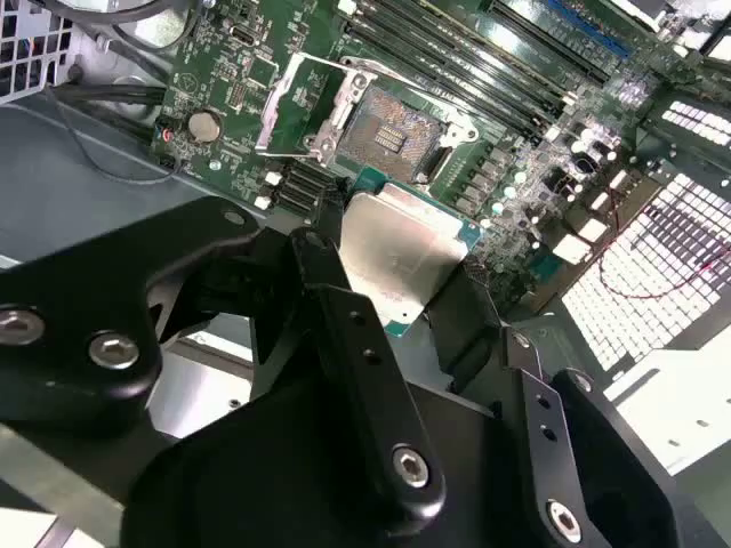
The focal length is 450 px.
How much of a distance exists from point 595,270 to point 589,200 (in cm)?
5.0

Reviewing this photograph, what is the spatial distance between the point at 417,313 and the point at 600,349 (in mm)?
178

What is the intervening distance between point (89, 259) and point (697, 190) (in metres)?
0.309

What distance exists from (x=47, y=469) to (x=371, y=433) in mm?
43

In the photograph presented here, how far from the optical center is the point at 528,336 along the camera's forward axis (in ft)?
1.033

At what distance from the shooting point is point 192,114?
0.976 feet

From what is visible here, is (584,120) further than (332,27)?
Yes

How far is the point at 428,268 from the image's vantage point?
153 mm

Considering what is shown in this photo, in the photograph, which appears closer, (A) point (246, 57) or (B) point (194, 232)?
(B) point (194, 232)

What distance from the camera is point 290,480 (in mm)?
63

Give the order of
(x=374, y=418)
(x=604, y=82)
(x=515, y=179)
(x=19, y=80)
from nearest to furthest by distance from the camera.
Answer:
(x=374, y=418) < (x=19, y=80) < (x=604, y=82) < (x=515, y=179)

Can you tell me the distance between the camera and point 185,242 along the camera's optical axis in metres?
0.090

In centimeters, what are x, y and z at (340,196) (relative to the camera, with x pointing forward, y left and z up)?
(15.1, 0.8, 2.5)

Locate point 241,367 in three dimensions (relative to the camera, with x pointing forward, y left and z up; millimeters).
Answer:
(217, 59, -46)

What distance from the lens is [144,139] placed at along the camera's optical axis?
32.2 cm

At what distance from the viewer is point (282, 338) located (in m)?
0.102

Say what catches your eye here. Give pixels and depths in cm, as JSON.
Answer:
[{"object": "cpu cover", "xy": [300, 104], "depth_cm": 29.5}]

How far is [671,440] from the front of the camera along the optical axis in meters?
0.496
